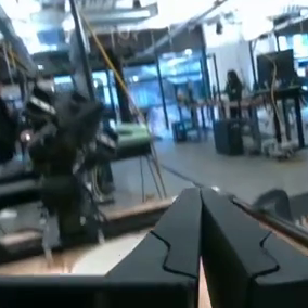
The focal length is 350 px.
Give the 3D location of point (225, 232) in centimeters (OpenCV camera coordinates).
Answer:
(1.5, 1.7, 7.6)

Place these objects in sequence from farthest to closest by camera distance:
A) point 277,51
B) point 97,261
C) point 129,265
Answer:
point 277,51 → point 97,261 → point 129,265

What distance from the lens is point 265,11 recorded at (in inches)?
212.56

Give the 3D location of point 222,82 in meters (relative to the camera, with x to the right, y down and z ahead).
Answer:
(1.156, -1.186, 5.777)

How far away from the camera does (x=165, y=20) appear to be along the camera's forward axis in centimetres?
568.8

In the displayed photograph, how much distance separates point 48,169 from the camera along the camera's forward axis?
27.57 inches

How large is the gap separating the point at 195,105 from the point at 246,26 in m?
1.525

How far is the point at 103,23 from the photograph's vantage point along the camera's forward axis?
556.5cm

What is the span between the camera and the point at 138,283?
0.117ft

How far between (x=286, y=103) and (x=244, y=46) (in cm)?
124.8

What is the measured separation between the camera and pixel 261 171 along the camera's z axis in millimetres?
4594

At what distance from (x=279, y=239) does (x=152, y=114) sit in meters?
6.003

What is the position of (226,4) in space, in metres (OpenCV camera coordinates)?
(1.152, -2.370, 5.437)

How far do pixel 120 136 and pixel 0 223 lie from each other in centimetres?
48.0

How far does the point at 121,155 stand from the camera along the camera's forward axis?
1249 mm

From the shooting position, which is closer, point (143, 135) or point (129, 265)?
point (129, 265)

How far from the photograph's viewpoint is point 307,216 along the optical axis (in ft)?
9.700

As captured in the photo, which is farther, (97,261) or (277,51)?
(277,51)

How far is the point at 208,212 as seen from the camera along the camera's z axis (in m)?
0.087

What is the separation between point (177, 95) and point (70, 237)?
211.25 inches

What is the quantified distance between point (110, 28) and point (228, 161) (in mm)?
2817

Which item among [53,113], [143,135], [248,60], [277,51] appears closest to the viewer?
[53,113]

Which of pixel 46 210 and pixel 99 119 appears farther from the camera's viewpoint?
pixel 46 210
